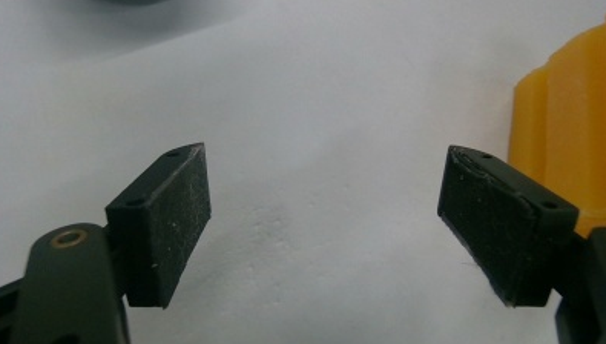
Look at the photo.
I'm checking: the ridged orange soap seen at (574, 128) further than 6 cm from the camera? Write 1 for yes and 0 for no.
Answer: 1
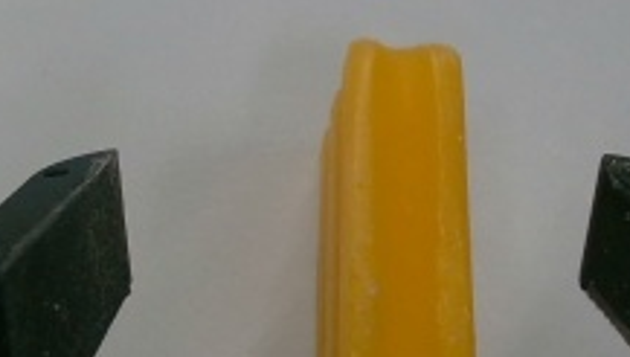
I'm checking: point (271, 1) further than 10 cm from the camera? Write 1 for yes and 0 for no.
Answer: 1
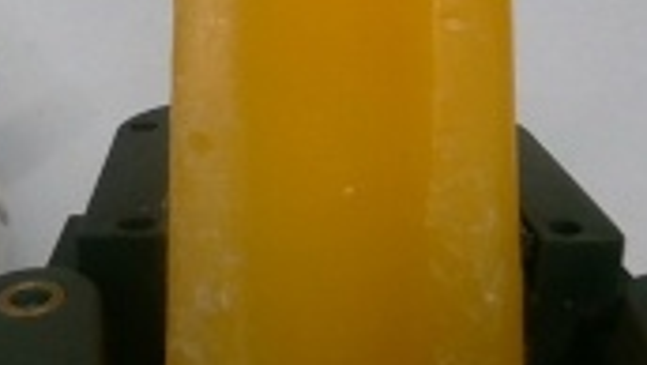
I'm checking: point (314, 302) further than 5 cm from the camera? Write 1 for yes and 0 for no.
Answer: 1
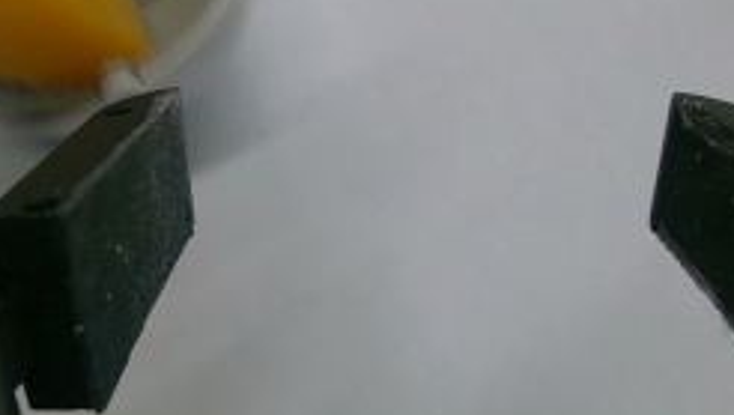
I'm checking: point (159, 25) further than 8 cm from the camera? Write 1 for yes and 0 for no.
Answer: 1
